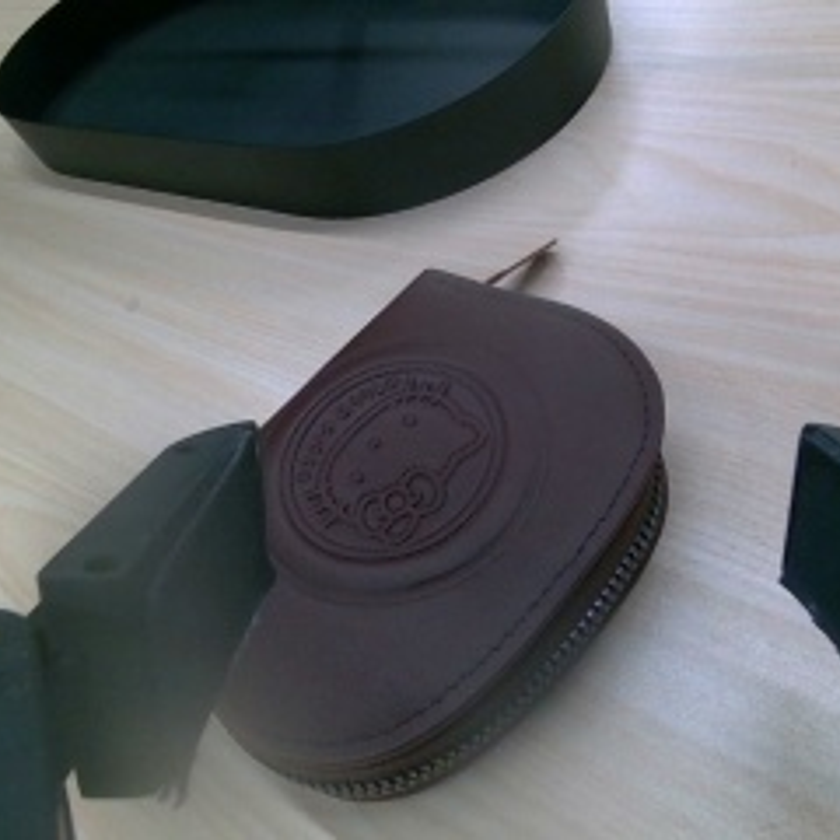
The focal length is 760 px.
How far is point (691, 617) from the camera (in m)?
0.15
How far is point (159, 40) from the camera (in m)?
0.38
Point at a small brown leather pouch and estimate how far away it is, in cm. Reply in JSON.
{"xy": [463, 474], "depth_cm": 14.9}
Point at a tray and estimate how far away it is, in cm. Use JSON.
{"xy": [295, 106], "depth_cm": 30.3}
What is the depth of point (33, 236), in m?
0.31
